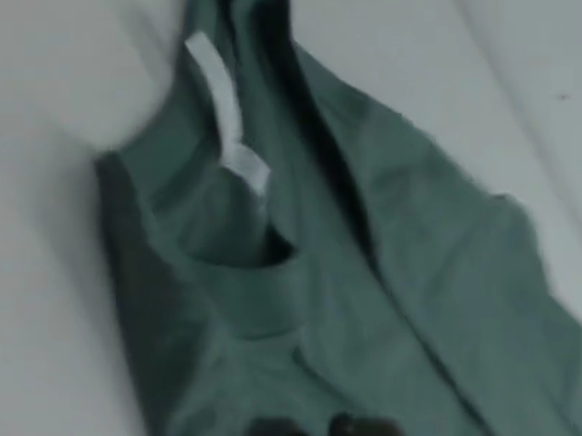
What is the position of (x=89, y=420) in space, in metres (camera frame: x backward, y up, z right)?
(-0.362, -0.057, -0.056)

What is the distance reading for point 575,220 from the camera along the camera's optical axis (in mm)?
963

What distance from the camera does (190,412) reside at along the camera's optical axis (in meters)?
0.383

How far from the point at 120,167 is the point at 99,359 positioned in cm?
6.2

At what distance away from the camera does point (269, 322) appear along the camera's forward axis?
449 mm

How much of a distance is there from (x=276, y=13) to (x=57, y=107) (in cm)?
15.7

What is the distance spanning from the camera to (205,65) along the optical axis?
0.468 metres

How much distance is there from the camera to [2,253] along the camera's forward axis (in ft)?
1.152

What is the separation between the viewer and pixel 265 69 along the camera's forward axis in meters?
0.531

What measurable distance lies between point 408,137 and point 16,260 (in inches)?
11.78

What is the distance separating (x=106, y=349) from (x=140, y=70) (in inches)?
4.65

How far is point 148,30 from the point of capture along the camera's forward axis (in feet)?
1.543

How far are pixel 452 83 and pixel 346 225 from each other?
0.299 m

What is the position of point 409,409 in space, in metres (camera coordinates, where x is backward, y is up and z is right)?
(-0.557, -0.083, 0.051)

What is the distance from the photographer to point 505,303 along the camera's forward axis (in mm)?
702

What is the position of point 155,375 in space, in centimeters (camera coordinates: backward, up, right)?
(-38.1, -4.6, -4.0)

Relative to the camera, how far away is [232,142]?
1.533 feet

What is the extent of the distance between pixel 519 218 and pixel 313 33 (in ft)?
0.643

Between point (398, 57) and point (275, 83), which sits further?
point (398, 57)
